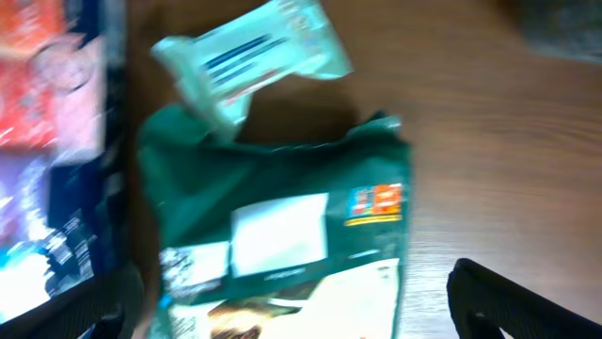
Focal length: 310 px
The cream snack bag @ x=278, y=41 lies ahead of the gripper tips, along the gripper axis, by 16.6 centimeters.
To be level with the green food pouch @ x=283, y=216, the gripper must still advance 8.7 centimeters.
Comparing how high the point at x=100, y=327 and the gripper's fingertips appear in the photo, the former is lower.
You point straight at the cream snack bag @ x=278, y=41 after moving 1.6 centimeters to the left and 5.8 centimeters up.
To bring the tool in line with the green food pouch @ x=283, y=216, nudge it left.
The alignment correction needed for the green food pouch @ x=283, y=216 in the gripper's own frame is 1.1 centimeters to the left and 3.7 centimeters down.
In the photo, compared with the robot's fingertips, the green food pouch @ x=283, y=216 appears higher.
